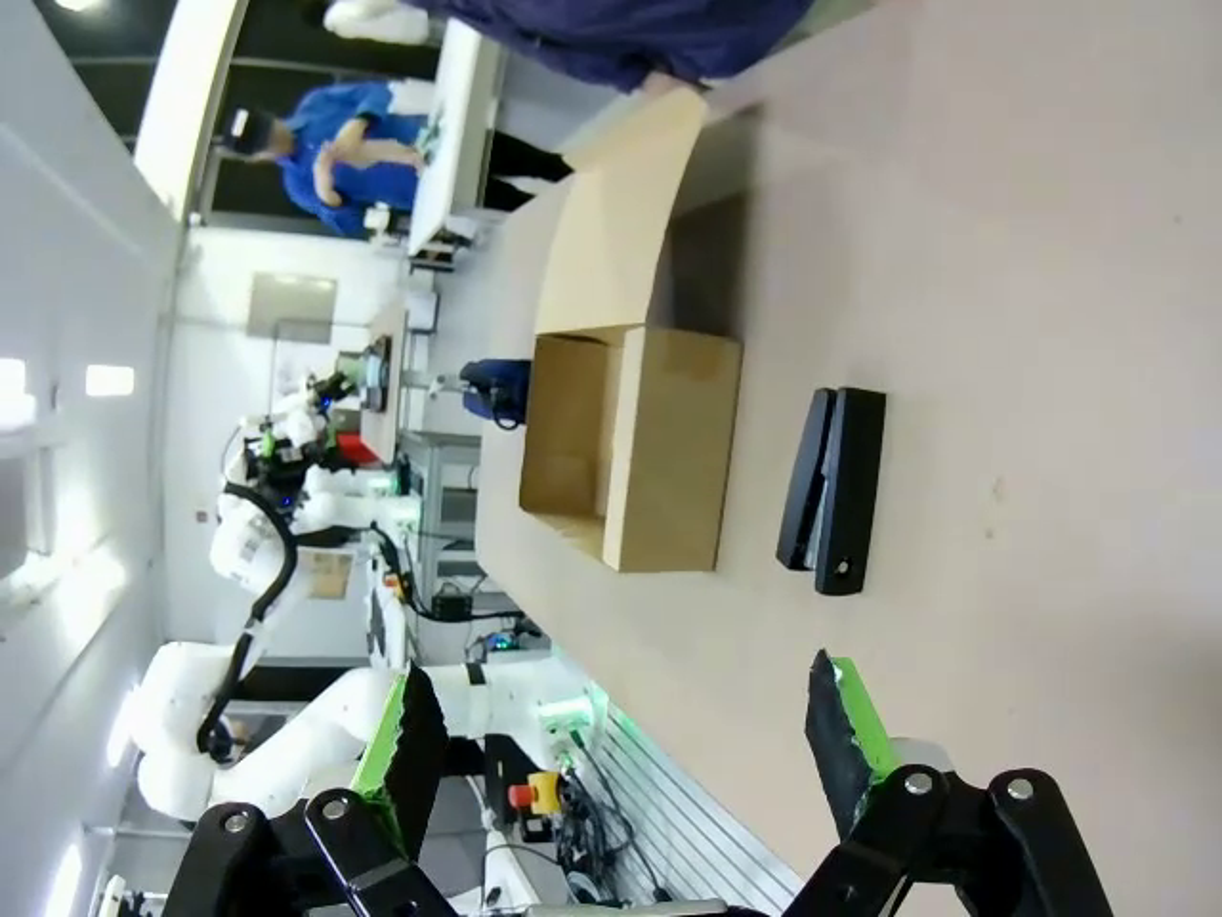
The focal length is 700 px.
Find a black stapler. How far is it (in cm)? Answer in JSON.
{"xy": [833, 482], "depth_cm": 38.5}
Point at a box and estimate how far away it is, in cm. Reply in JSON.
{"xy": [631, 411], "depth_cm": 49.3}
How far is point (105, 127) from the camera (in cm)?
271.7
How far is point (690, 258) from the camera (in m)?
0.595
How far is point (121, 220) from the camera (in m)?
3.369
